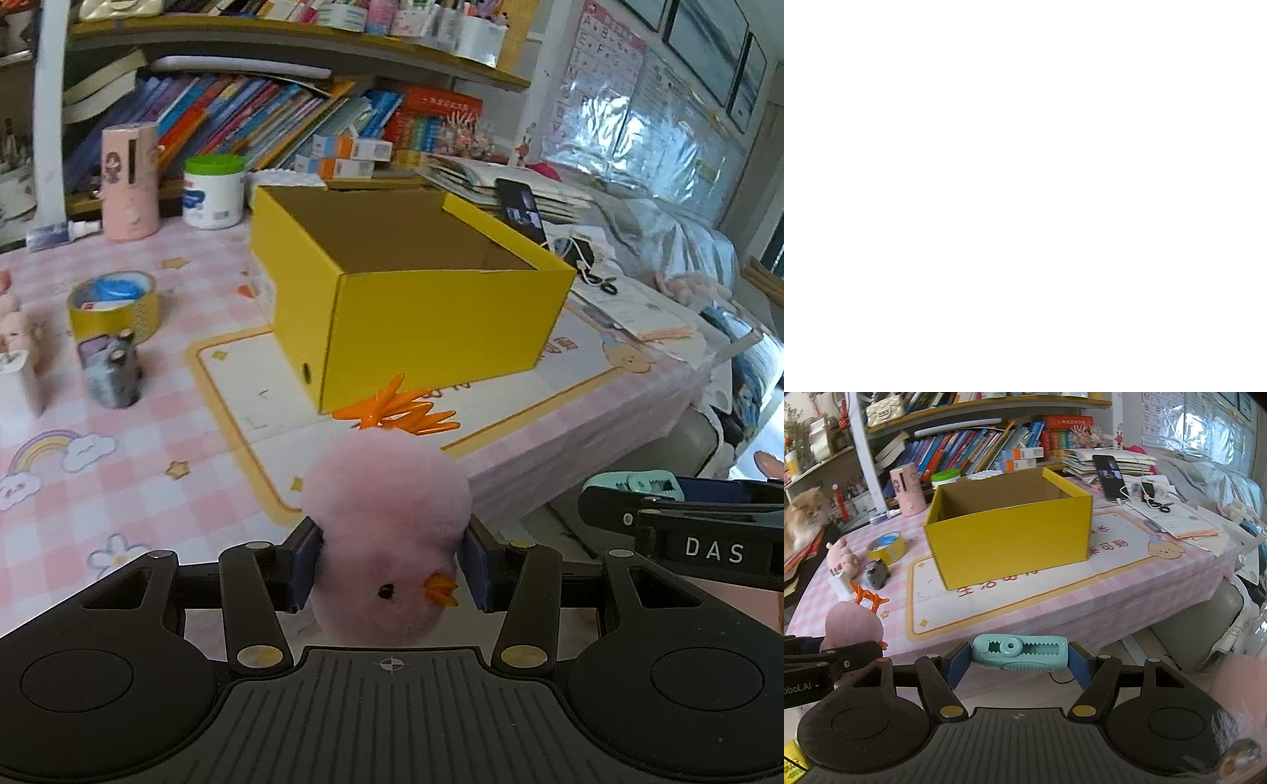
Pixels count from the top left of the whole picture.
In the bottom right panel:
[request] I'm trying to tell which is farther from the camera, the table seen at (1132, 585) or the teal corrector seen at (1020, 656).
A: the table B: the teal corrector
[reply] A
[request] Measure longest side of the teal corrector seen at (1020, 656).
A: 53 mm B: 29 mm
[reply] A
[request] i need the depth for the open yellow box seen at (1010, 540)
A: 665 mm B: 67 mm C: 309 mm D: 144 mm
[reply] C
